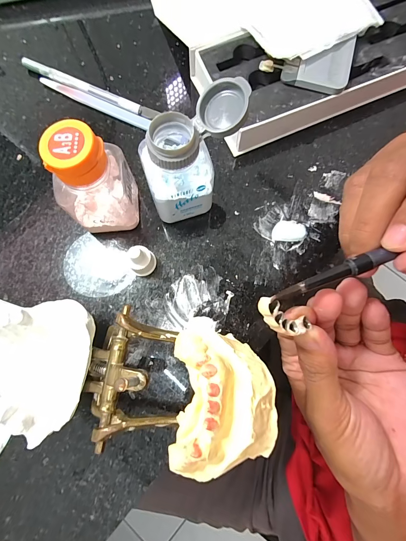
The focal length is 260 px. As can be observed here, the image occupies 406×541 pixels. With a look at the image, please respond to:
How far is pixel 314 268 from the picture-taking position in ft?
0.636

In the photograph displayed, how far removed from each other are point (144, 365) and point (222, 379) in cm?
9.0

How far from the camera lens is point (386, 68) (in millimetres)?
210

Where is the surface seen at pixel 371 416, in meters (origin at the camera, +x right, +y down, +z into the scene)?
(0.094, 0.082, 0.147)

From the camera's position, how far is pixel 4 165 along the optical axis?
21.2cm

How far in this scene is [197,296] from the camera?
7.47 inches

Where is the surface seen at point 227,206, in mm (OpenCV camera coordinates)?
(19, -50, 206)

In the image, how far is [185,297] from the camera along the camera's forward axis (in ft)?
0.621

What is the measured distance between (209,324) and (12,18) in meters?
0.340

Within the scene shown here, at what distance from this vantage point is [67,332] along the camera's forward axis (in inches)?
5.99

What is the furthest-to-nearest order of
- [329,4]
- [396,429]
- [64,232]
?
1. [329,4]
2. [64,232]
3. [396,429]

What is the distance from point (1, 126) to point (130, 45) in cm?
13.6

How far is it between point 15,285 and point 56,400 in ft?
0.308

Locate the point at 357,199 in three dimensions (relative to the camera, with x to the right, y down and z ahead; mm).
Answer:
(81, -37, 138)

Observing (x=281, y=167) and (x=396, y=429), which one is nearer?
(x=396, y=429)

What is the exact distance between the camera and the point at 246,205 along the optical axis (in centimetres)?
20.6

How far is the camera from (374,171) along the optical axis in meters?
0.127

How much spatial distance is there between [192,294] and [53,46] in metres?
0.263

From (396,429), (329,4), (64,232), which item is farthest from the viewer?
(329,4)

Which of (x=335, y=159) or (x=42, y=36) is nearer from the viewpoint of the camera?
(x=335, y=159)

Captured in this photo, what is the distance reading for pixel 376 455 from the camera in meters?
0.140

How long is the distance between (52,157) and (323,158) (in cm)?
19.7

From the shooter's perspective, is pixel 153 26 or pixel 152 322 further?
pixel 153 26
